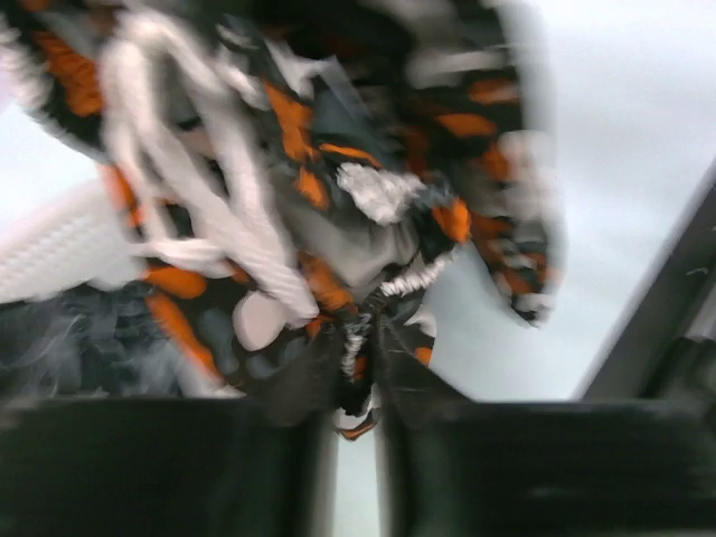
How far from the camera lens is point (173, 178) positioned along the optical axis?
12.6 cm

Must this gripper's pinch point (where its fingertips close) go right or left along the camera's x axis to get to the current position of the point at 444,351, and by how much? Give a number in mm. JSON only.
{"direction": "right", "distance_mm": 65}

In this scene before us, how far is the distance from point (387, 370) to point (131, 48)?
0.343 ft

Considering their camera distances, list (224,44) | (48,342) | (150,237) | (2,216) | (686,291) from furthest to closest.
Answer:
(2,216) > (686,291) > (48,342) > (150,237) > (224,44)

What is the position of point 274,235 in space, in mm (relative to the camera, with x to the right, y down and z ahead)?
(-25, -11, 127)

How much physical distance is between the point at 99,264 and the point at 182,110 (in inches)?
12.00

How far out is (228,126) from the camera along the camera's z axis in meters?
0.12

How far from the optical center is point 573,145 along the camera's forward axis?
360mm

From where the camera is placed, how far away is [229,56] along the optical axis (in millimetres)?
112

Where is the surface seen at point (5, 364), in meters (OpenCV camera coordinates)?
(-0.230, 0.060, 0.279)

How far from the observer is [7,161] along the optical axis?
0.51 metres

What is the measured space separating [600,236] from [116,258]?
0.39 m

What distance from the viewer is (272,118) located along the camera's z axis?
116 millimetres

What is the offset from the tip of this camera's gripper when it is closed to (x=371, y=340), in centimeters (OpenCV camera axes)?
(0.5, 0.1, -3.1)

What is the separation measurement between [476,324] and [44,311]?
302 mm

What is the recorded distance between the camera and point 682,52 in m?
0.36

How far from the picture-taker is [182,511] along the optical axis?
1.17 inches

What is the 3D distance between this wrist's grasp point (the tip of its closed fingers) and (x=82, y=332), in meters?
0.22

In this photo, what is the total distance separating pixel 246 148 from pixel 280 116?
13 millimetres

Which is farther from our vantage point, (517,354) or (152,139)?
(517,354)

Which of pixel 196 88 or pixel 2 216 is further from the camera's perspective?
pixel 2 216

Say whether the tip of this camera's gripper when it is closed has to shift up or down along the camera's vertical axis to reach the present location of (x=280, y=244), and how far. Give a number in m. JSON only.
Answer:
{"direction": "up", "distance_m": 0.026}

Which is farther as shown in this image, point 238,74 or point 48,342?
point 48,342

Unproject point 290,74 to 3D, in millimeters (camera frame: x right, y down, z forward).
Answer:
(-19, -53, 116)

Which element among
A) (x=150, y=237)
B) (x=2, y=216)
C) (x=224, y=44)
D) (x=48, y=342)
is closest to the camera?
(x=224, y=44)

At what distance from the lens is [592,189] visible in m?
0.35

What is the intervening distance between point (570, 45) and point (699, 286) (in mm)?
234
